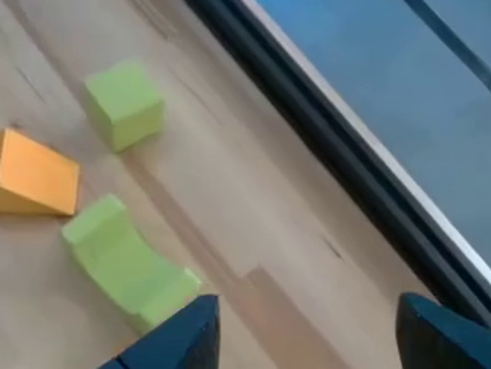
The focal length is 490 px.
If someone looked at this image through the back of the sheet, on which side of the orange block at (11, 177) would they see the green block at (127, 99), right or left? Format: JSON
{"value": "left"}
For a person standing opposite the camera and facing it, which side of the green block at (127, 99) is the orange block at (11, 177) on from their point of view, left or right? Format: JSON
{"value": "right"}
